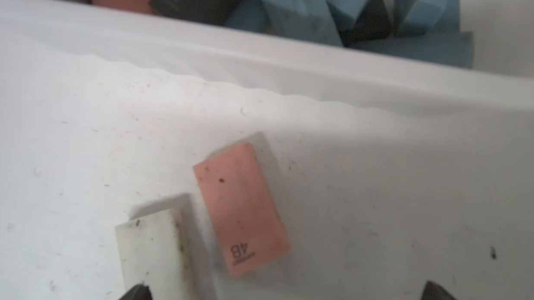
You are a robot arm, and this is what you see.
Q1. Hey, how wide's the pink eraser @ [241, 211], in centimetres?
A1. That'd be about 2.5 centimetres.

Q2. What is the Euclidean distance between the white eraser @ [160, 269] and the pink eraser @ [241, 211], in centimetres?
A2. Somewhere around 3.8 centimetres.

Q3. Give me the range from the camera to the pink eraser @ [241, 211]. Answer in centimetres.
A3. Close to 11.4 centimetres.

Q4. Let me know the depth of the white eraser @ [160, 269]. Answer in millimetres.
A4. That's 113 millimetres.

